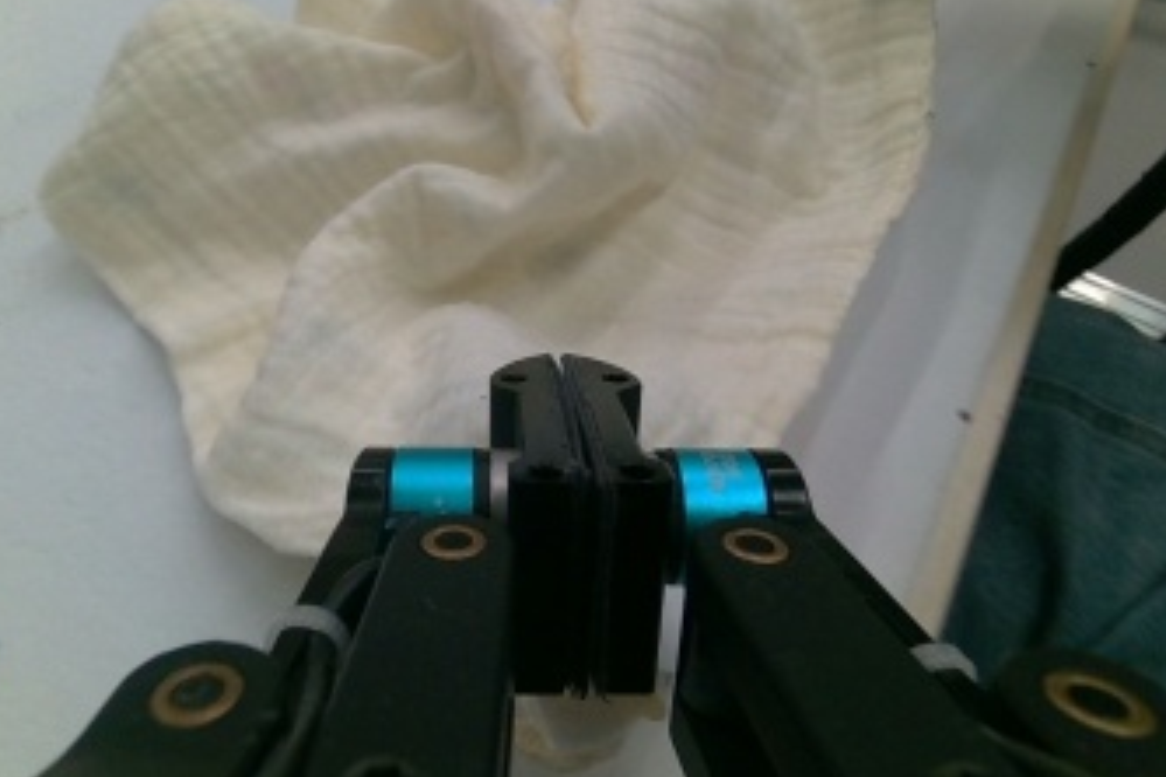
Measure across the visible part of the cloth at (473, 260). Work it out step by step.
Actual span ≈ 20.2 cm
Edge pixels: (85, 260), (873, 260)
Apparent span = 873 − 85 = 788 px
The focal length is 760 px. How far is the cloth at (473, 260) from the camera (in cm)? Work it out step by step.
Depth = focal length × actual span ÷ apparent span = 760 × 20.2 ÷ 788 = 19.5 cm
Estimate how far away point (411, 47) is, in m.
0.20
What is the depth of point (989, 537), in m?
0.27
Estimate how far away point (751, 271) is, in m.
0.18
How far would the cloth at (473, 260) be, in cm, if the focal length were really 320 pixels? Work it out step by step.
Depth = focal length × actual span ÷ apparent span = 320 × 20.2 ÷ 788 = 8.2 cm
